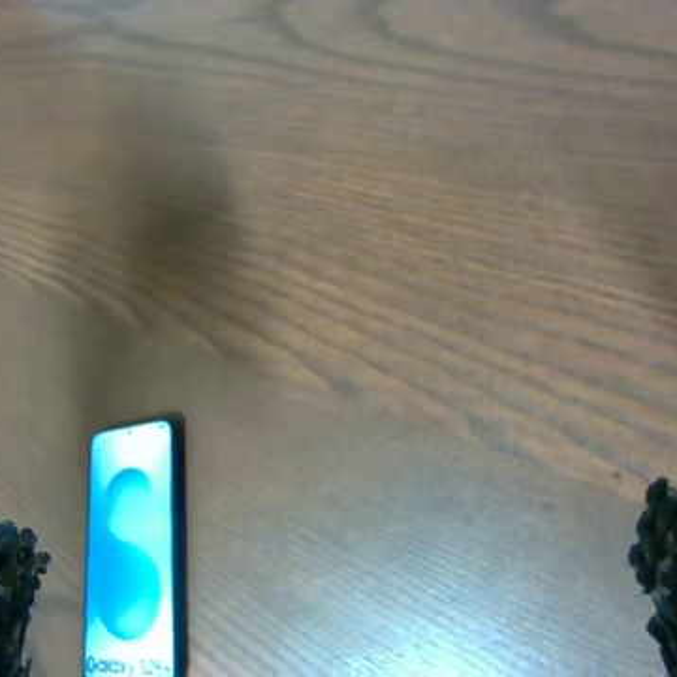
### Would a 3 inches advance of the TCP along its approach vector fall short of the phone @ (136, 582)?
Yep.

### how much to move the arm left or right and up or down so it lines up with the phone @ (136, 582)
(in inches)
4.2 inches left and 8.6 inches down.

